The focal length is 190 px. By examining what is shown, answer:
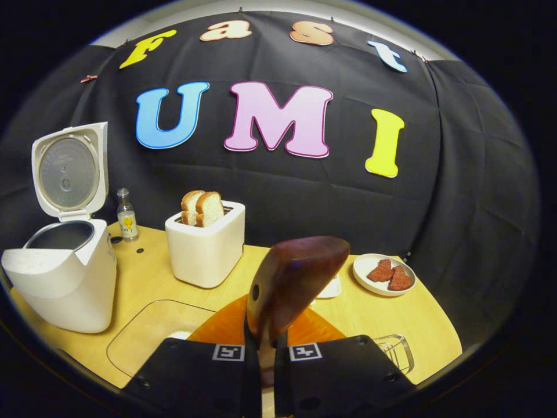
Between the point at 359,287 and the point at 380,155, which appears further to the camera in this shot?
the point at 380,155

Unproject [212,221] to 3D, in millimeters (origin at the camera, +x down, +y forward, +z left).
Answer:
(29, 360, 135)

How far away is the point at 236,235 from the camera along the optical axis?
42.3cm

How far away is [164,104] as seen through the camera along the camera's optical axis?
0.483 m

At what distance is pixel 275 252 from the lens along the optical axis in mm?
68

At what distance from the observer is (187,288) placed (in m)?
0.332

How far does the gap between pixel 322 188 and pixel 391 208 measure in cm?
32.4

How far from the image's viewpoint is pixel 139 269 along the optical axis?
0.347 meters

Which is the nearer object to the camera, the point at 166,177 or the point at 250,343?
the point at 250,343

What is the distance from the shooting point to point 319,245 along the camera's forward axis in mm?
72

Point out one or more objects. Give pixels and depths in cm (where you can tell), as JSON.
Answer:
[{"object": "wooden spoon", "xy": [292, 278], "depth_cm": 6.0}, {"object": "clear dish", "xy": [152, 337]}, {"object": "white toaster", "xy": [205, 247], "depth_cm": 31.2}, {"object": "holder", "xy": [396, 351]}, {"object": "sectioned dish", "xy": [332, 287], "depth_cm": 37.8}, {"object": "small bottle", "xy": [126, 217], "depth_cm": 42.4}]

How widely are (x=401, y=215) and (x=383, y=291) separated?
0.481m

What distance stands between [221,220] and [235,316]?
28.2cm

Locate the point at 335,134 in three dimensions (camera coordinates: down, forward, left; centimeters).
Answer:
(-29.2, 57.7, -20.0)

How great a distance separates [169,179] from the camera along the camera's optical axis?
58.0 centimetres

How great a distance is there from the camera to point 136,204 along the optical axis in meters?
0.586

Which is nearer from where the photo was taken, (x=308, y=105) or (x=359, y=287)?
(x=359, y=287)

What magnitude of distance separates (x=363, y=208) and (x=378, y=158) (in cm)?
22.6
